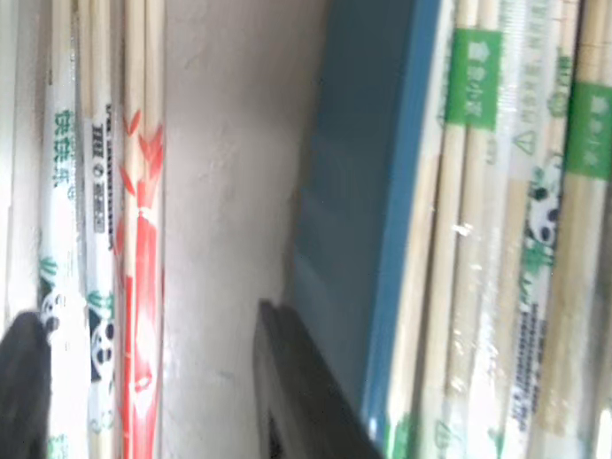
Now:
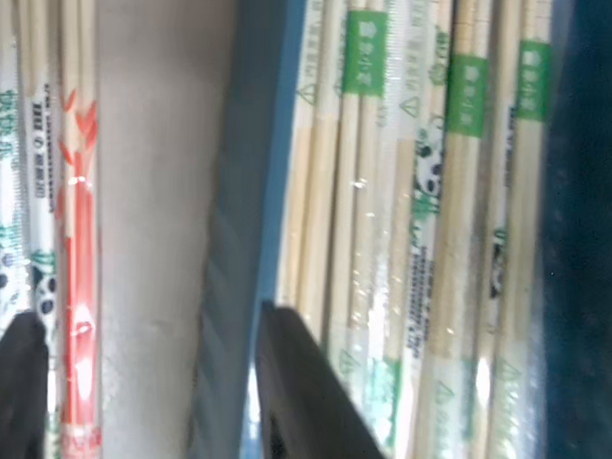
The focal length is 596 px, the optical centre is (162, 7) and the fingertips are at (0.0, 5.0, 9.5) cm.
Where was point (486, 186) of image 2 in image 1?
out of view
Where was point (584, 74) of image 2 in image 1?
out of view
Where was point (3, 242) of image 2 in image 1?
[56, 280]
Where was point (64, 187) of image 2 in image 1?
[124, 220]
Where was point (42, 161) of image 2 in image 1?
[101, 192]
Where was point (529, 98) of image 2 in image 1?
out of view
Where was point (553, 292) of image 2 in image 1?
out of view
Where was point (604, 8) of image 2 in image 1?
out of view
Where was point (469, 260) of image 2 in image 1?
[590, 322]
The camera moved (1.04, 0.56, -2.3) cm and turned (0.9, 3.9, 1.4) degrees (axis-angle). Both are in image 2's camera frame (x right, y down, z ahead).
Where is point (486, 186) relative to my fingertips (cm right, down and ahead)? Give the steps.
Match in image 1: out of view, so can't triangulate
Depth by eye ≈ 20.7 cm
Right of the camera ≈ 11.3 cm
Down from the camera ≈ 5.8 cm
From the fingertips = (right, down, depth) - fingertips = (11.3, 5.8, 20.7) - (0.0, 5.0, 9.5) = (11.3, 0.8, 11.2) cm
If I closed now, would that point be between the fingertips? no
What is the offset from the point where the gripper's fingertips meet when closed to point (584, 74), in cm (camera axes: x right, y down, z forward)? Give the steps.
Match in image 1: out of view, so can't triangulate
Depth by eye ≈ 22.6 cm
Right of the camera ≈ 16.1 cm
Down from the camera ≈ 2.4 cm
From the fingertips = (right, down, depth) - fingertips = (16.1, 2.4, 22.6) - (0.0, 5.0, 9.5) = (16.1, -2.6, 13.1) cm
If I closed now, would that point be between the fingertips? no
